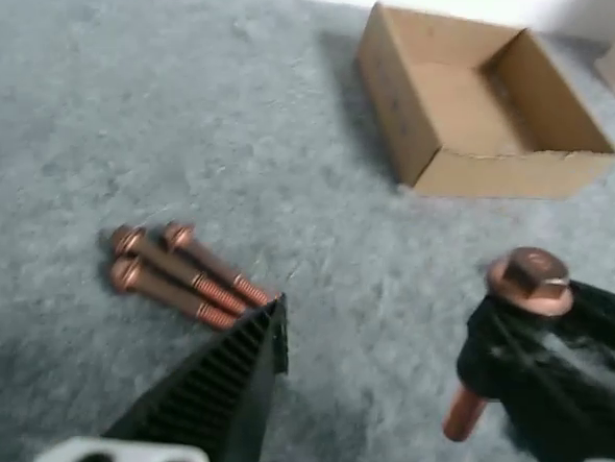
In terms of distance to the camera, which is greater: point (146, 62) or point (7, 334)?
point (146, 62)
Could you estimate how far point (567, 197) is from the camera?
approximately 0.296 meters
Along the viewing direction, how far away is point (25, 327)?
approximately 0.191 meters
Given point (232, 445) and point (388, 421), return the one closer to the camera.
point (232, 445)
